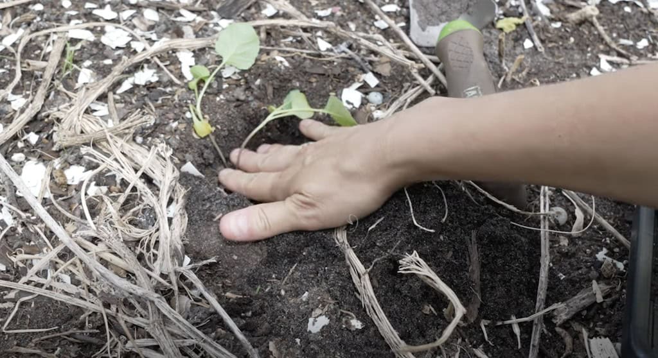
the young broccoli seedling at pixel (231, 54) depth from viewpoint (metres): 0.757
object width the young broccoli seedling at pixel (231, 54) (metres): 0.051
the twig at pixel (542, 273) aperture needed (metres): 0.006
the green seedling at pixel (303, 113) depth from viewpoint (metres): 0.750
